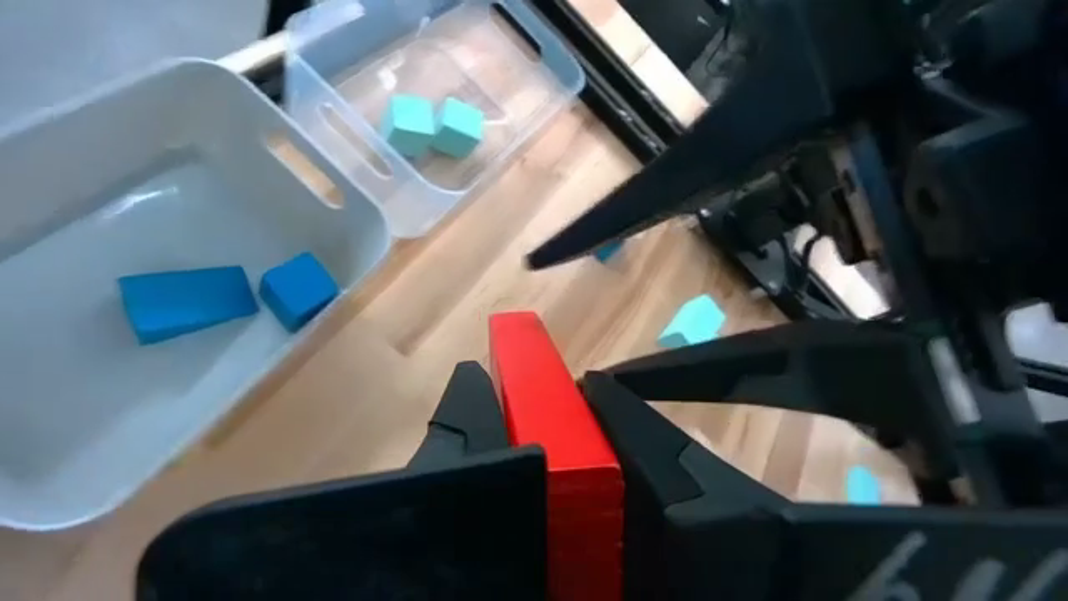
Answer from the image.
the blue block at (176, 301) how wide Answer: 3.2 centimetres
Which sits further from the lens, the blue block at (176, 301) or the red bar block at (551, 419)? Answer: The blue block
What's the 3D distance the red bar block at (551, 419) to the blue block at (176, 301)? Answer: 27.0 centimetres
